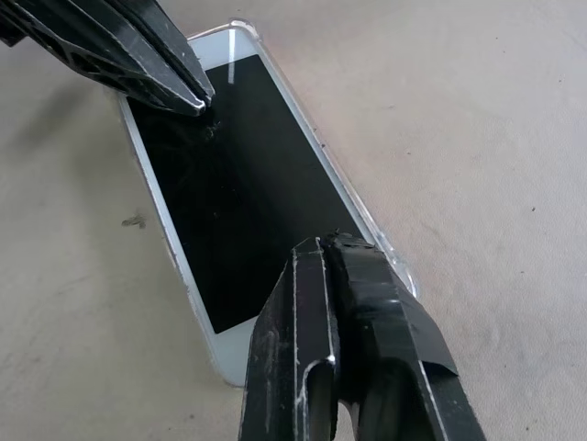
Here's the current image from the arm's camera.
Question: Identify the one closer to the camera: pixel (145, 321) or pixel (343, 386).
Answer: Pixel (343, 386)

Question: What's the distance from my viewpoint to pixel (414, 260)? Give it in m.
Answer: Approximately 0.109 m

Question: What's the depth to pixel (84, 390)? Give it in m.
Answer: Approximately 0.103 m

